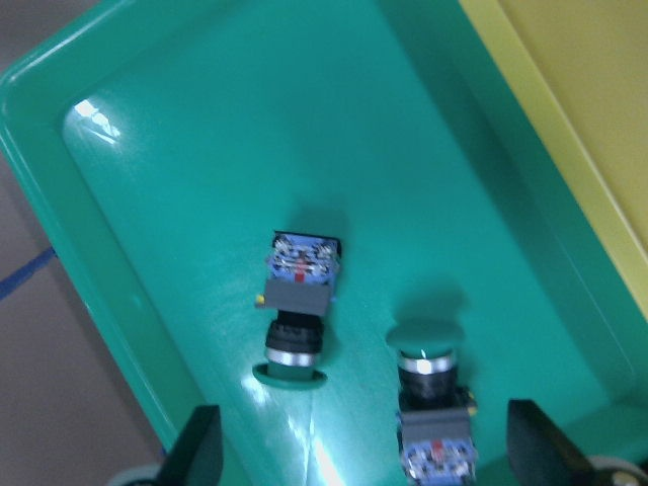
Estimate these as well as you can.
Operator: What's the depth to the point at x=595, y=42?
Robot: 23.4 centimeters.
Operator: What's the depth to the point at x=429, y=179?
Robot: 24.7 centimeters.
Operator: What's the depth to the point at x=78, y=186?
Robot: 26.3 centimeters.
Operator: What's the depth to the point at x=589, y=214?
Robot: 21.2 centimeters.
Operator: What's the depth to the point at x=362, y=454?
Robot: 25.8 centimeters.
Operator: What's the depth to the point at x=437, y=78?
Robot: 24.3 centimeters.
